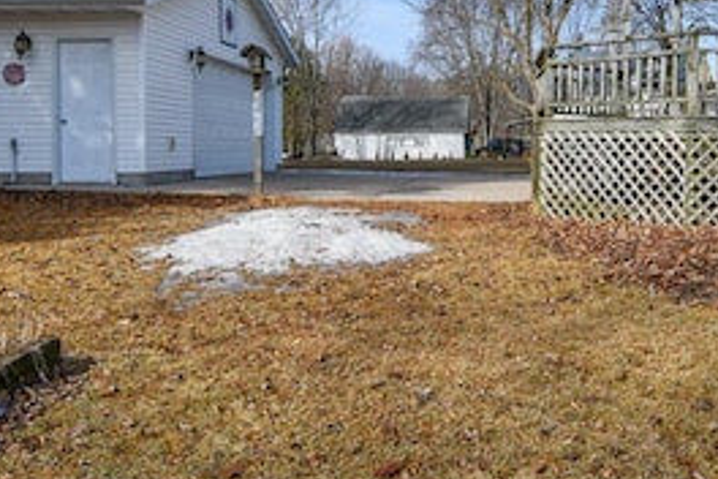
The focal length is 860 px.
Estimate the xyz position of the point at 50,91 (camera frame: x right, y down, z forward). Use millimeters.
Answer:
(-4832, -2400, 14235)

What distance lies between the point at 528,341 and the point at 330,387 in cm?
125

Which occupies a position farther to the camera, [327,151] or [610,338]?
[327,151]

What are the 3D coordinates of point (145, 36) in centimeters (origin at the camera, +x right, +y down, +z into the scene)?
(-329, -322, 1381)

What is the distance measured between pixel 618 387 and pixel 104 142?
11620 mm

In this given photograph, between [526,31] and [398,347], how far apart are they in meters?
28.9

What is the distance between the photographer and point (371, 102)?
59.9 meters

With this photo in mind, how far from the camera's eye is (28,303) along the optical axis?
6.03 m

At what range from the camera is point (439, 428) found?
3.65m

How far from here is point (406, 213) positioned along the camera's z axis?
33.2 feet

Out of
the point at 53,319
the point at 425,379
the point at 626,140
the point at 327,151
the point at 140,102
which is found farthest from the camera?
the point at 327,151

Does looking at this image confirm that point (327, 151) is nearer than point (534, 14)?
No

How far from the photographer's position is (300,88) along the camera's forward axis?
45.5 metres

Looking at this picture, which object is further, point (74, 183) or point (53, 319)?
point (74, 183)

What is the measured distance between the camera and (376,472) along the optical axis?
3297 mm

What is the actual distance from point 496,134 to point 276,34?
3908cm

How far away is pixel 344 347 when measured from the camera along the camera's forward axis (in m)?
4.79

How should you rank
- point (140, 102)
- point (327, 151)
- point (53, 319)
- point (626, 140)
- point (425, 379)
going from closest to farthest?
point (425, 379) → point (53, 319) → point (626, 140) → point (140, 102) → point (327, 151)

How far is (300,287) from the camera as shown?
630 centimetres

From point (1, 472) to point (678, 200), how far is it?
6.97 metres

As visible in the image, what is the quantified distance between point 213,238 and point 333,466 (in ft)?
16.0

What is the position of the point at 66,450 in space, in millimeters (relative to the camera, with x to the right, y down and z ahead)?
(-1121, 815, 3597)

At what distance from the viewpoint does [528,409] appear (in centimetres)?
380
